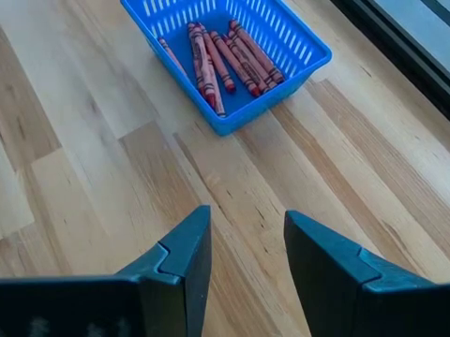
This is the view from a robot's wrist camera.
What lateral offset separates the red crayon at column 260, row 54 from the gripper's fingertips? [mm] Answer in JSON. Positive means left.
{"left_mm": -21}
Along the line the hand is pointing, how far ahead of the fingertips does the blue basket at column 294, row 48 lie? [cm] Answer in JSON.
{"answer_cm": 19.5}
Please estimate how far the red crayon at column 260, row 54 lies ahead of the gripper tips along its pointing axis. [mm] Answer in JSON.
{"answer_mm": 220}
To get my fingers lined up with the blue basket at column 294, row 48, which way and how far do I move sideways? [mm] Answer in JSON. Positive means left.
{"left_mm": -49}
